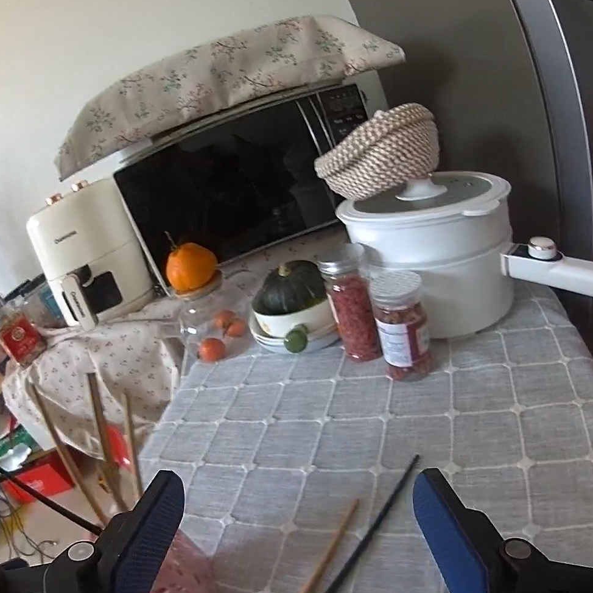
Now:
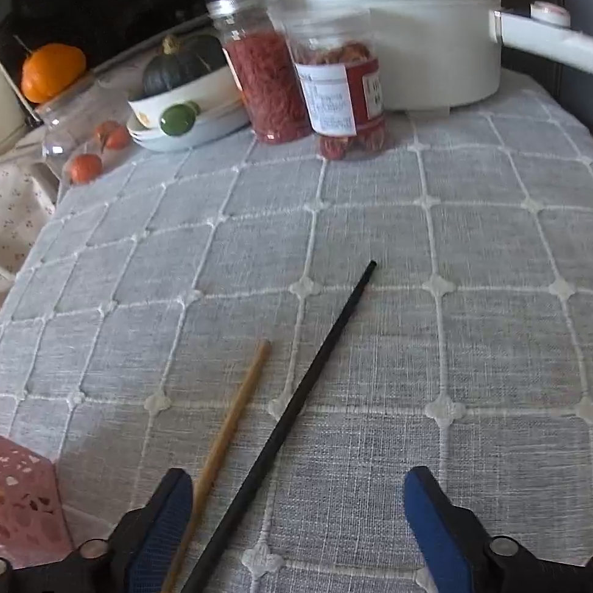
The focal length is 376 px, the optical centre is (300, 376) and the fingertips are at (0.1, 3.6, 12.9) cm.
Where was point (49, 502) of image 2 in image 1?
[207, 579]
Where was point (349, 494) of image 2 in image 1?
[398, 575]
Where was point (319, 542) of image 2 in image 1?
out of view
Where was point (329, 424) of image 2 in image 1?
[388, 541]
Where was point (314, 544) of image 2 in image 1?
out of view
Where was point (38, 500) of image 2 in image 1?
[200, 577]
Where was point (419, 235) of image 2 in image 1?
[445, 437]
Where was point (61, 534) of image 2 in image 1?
out of view
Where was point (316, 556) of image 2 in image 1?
out of view
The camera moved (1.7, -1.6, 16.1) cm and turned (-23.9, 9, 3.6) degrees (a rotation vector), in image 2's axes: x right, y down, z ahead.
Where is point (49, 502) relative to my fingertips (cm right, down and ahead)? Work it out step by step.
Same point in image 1: (207, 579)
Lens distortion: too large to triangulate
Depth ≈ 16.9 cm
Right of the camera ≈ -14.2 cm
Down from the camera ≈ 7.1 cm
From the fingertips = (right, down, depth) - fingertips = (-14.2, 7.1, 16.9) - (0.1, 3.6, 12.9) = (-14.3, 3.5, 4.0) cm
Between the fingers? no
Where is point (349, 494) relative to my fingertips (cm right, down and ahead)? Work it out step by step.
Same point in image 1: (398, 575)
Lens distortion: too large to triangulate
Depth ≈ 14.8 cm
Right of the camera ≈ 2.0 cm
Down from the camera ≈ 4.8 cm
From the fingertips = (right, down, depth) - fingertips = (2.0, 4.8, 14.8) - (0.1, 3.6, 12.9) = (1.9, 1.2, 1.9) cm
Between the fingers? no
